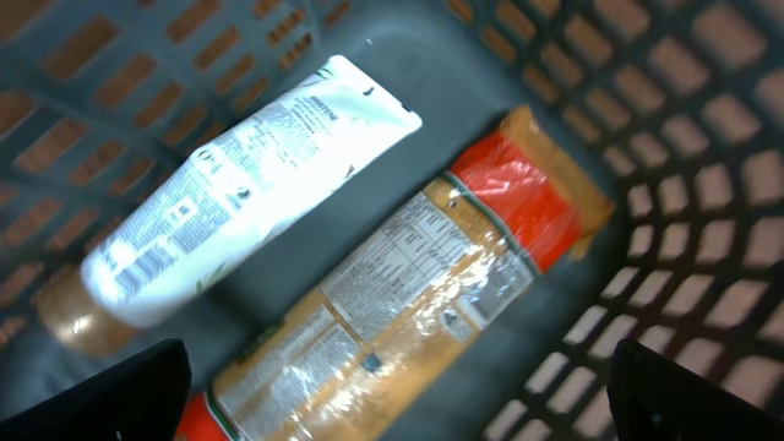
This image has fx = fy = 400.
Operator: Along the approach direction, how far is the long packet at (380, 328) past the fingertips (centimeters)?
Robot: around 10.0 centimeters
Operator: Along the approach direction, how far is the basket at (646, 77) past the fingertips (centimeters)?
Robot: around 13.5 centimeters
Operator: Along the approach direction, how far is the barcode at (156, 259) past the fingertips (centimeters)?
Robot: around 9.2 centimeters
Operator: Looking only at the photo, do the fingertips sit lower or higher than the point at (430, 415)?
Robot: higher
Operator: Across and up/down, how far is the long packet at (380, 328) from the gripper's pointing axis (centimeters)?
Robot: left 0.7 centimeters and down 7.6 centimeters
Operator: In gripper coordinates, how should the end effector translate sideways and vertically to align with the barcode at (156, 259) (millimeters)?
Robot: left 114 millimeters and down 27 millimeters
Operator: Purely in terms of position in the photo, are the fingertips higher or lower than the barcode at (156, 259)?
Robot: lower
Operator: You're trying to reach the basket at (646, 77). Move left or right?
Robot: right
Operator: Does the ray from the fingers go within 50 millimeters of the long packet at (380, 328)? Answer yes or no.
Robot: no
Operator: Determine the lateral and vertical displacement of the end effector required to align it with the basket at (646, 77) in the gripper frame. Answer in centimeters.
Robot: right 12.4 centimeters and up 5.1 centimeters
